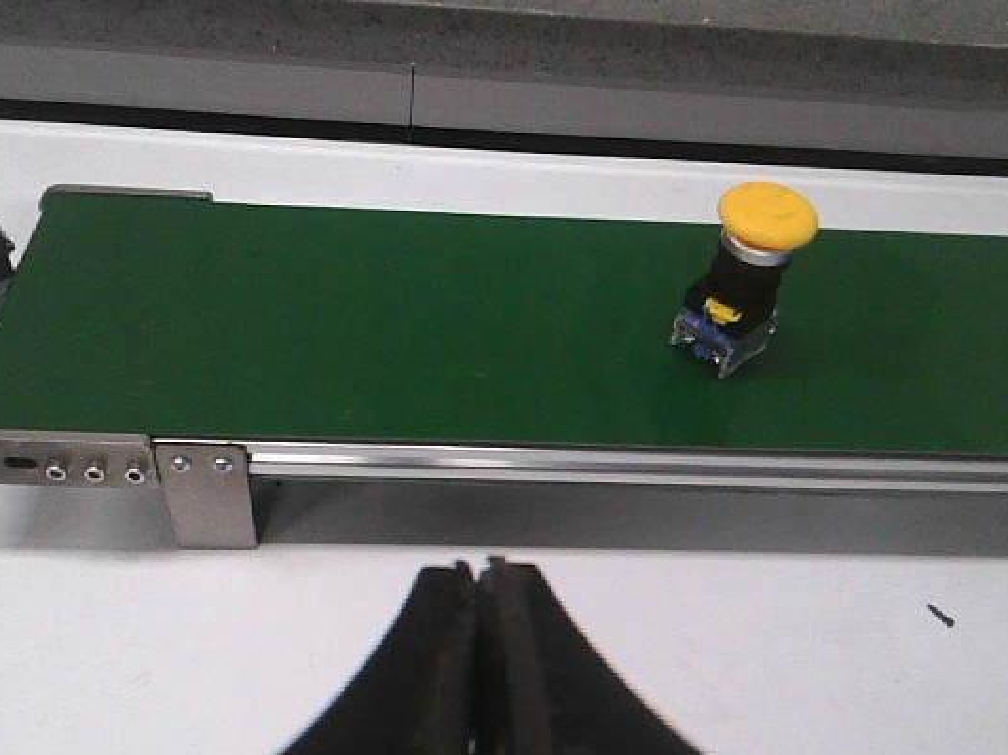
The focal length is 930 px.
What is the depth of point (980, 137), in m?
0.638
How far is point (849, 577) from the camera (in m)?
0.422
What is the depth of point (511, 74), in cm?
58.6
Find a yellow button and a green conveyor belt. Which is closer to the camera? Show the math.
Yellow button: at (767, 217), depth ~ 35.6 cm
Green conveyor belt: at (164, 317), depth ~ 39.4 cm
Compare the depths: 35.6 < 39.4
Closer: yellow button
